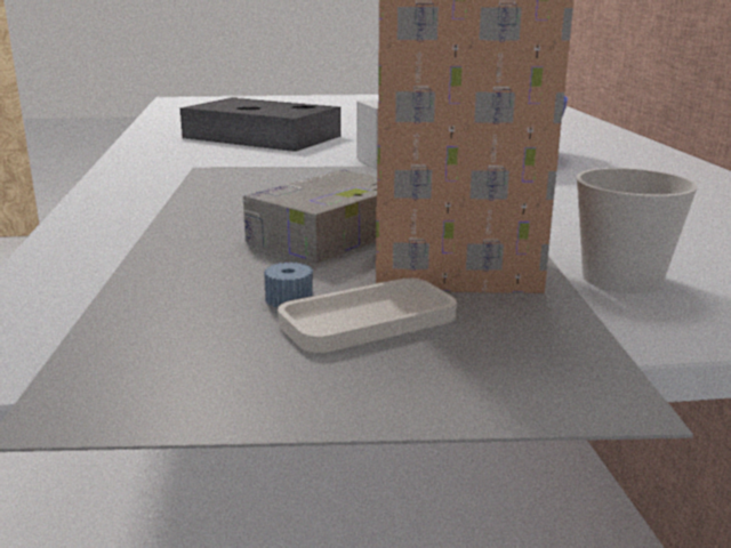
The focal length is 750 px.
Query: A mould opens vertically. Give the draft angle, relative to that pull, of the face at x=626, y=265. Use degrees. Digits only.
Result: 9
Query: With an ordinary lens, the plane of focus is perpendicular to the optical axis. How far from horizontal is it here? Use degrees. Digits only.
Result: 69
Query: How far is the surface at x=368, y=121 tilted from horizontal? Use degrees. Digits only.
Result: 90
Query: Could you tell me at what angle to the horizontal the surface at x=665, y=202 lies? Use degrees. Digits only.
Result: 81
